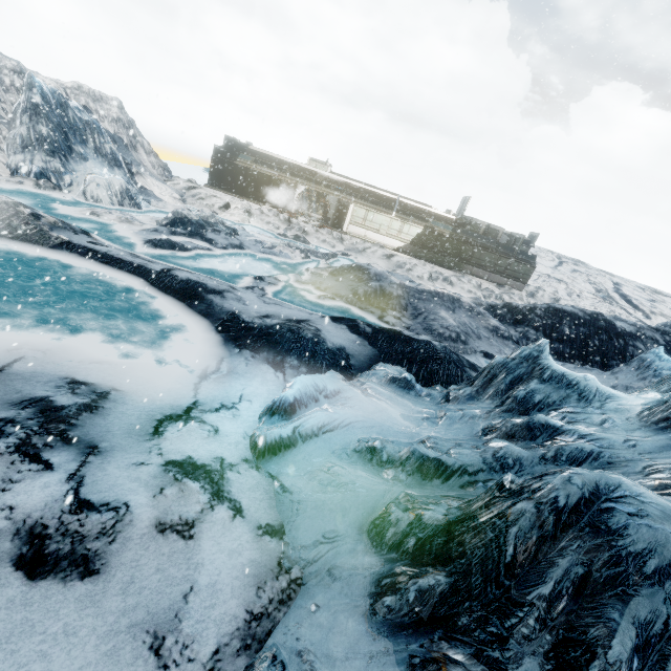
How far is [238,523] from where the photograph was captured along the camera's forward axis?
193 inches

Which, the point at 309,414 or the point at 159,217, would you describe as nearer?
the point at 309,414

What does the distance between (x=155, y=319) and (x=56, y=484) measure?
6.51 m

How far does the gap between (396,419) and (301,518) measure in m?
2.94

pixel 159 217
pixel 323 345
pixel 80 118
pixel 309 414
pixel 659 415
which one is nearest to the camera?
pixel 659 415

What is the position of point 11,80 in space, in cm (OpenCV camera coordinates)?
(-2021, -1590, 2089)

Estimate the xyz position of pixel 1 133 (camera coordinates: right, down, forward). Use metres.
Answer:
(-19.07, -11.52, 19.16)

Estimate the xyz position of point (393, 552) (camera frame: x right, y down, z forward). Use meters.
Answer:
(0.77, 2.85, 4.42)

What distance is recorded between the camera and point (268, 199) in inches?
1282

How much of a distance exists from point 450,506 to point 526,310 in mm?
20562

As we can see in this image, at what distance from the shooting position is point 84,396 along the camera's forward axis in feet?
21.0

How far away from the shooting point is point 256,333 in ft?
33.8

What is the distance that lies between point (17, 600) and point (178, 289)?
31.2 ft

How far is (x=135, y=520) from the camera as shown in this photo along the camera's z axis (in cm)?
448

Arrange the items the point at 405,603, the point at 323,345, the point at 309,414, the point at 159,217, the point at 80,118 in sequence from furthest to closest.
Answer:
1. the point at 80,118
2. the point at 159,217
3. the point at 323,345
4. the point at 309,414
5. the point at 405,603

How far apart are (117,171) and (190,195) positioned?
18.7 feet

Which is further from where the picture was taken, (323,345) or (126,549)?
(323,345)

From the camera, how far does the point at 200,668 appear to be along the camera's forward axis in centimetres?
350

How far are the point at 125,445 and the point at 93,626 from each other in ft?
8.50

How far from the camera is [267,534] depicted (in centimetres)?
490

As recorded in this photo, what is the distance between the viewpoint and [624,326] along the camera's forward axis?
22.4 meters

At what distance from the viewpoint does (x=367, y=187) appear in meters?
33.8
